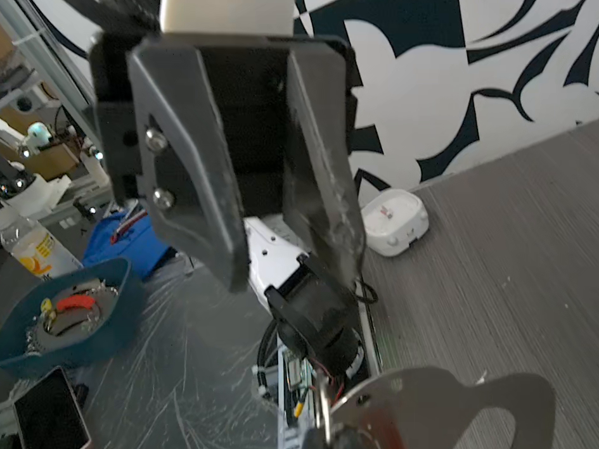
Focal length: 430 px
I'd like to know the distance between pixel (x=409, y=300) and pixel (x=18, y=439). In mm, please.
569 mm

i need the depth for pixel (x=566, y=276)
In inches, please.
18.8 in

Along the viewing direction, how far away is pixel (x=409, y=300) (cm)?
54.5 cm

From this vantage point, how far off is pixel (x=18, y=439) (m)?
0.637 m

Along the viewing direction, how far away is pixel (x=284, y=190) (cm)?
18.4 cm

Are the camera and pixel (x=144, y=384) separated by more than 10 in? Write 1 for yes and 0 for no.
1

